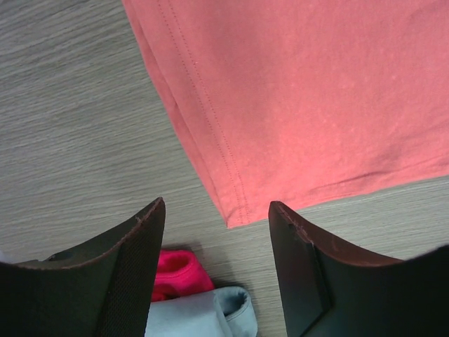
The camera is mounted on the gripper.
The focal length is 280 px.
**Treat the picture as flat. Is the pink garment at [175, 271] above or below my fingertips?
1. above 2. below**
2

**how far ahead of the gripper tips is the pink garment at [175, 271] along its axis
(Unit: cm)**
0.8 centimetres.

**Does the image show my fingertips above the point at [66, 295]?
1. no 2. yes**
2

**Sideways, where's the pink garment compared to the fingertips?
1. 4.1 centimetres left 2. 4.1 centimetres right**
1

